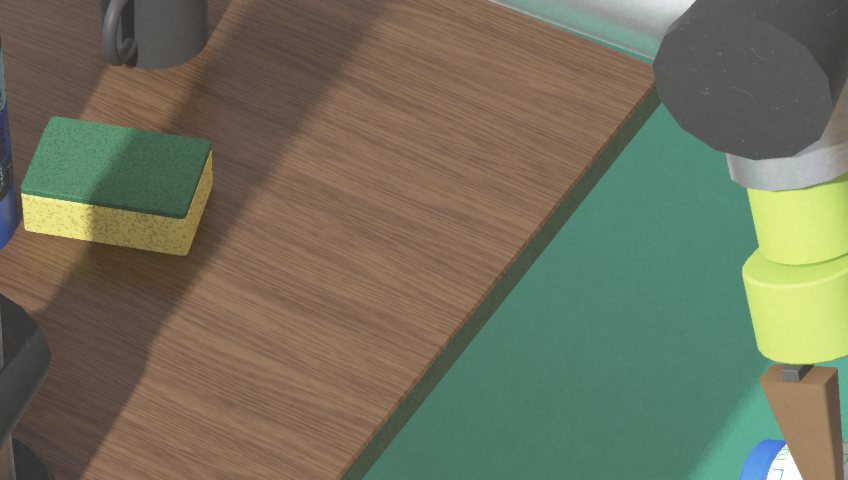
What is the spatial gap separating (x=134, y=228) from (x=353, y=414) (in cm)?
20.1

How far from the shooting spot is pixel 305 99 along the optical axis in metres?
2.20

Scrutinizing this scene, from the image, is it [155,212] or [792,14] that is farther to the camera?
[155,212]

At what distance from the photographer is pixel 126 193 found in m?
2.07

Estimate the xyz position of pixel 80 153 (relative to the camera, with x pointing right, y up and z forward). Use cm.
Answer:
(-22.3, 5.6, 209.9)

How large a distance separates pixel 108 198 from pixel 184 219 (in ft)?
0.17

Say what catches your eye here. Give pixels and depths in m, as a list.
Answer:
- mug (153, 31): 2.194 m

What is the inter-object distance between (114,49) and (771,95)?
775 mm

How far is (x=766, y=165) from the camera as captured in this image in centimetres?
151.6

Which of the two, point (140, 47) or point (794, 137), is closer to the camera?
point (794, 137)

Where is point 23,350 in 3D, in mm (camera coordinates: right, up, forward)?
(-226, -62, 1829)

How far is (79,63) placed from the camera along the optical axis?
2221 millimetres

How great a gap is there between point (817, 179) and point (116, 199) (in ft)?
2.21

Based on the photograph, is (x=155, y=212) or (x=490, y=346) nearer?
(x=155, y=212)

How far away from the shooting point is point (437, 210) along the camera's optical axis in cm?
212.6

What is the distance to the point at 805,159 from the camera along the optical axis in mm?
1511

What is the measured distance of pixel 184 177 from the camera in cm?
208.5

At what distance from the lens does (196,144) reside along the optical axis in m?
2.11
